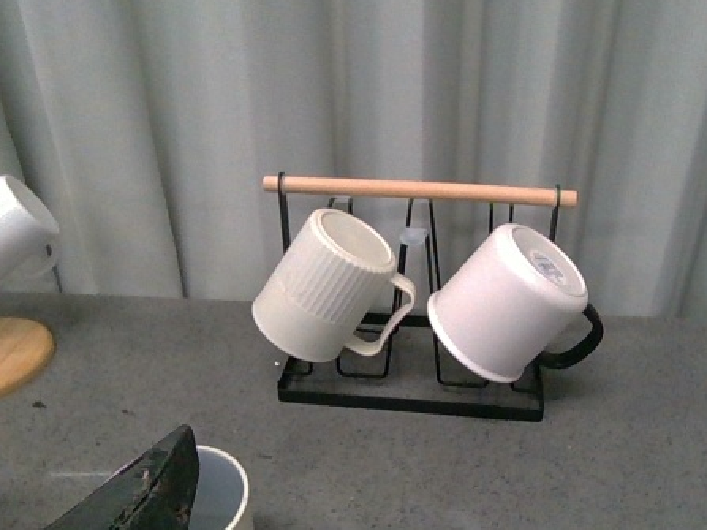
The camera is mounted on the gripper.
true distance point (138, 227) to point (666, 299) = 56.3 centimetres
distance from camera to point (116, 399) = 55.4 centimetres
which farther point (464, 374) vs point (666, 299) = point (666, 299)
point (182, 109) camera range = 62.5 centimetres
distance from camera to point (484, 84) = 60.6 centimetres
